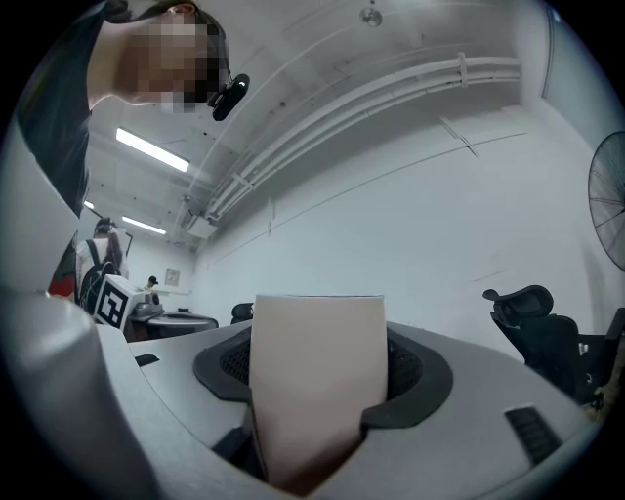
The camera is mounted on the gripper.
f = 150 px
### Please verify whether the lens is less than 0.8 meters from the surface at [377, 247]. Yes or no?
No.

### I want to know how far the surface at [182, 243] is from the camera.
About 3.75 meters.

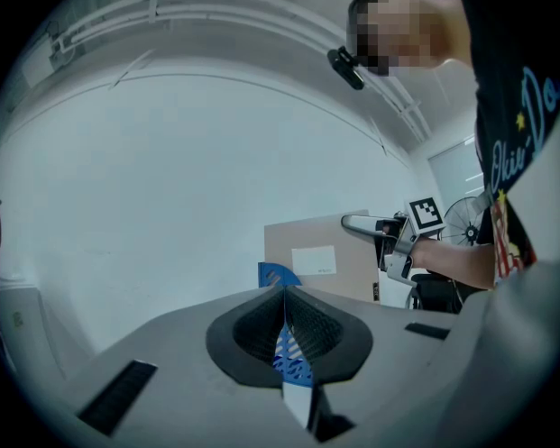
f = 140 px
### Please verify whether the lens is less than 0.6 meters from the file holder at [277, 273]. Yes or no?
Yes.

### I want to know how far the folder at [319, 258] is from the camera.
About 0.28 meters.

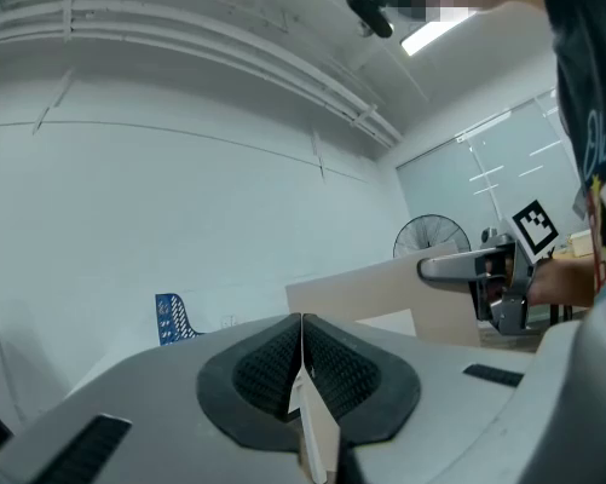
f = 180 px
### Please verify whether the lens is less than 0.4 meters from the folder at [385, 298]. Yes or no?
Yes.

### I want to know how far the surface at [174, 176] is from the camera.
About 0.94 meters.

